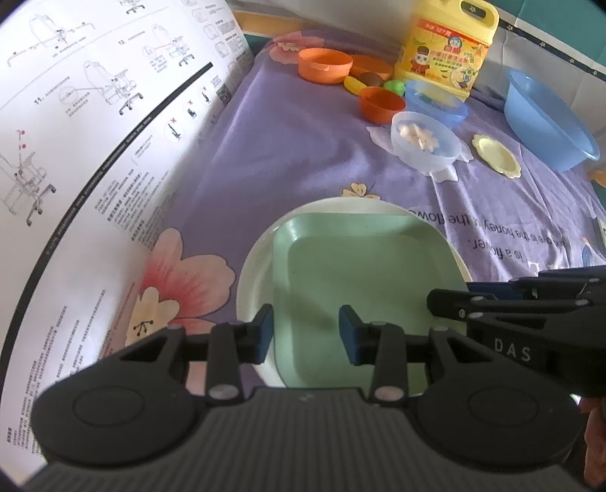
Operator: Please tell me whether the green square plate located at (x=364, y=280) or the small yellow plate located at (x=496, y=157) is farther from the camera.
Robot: The small yellow plate
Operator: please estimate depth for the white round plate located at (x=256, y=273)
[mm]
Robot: About 199 millimeters
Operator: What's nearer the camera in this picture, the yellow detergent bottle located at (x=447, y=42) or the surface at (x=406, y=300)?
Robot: The surface at (x=406, y=300)
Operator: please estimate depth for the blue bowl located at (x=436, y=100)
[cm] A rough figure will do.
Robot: About 39 centimeters
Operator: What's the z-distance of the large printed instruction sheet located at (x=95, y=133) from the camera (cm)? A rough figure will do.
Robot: About 20 centimeters
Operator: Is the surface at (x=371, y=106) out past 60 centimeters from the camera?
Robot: No
